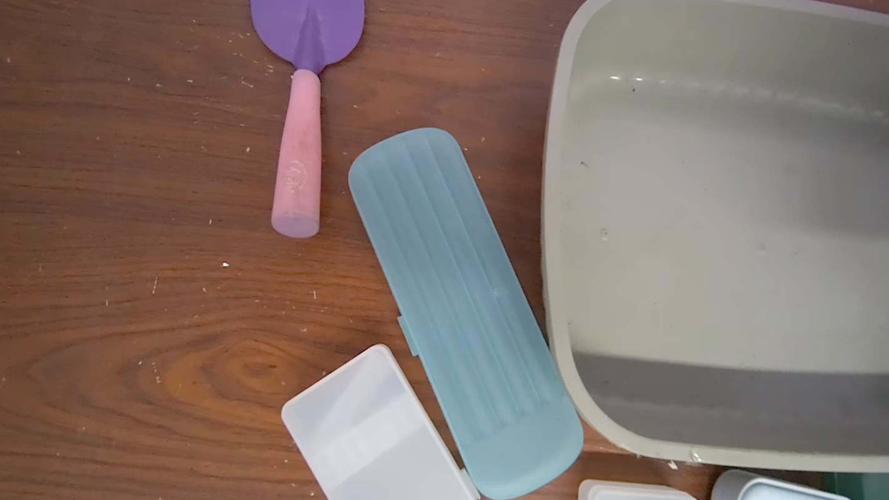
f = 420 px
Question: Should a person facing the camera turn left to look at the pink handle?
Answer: no

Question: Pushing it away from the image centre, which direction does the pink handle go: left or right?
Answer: left

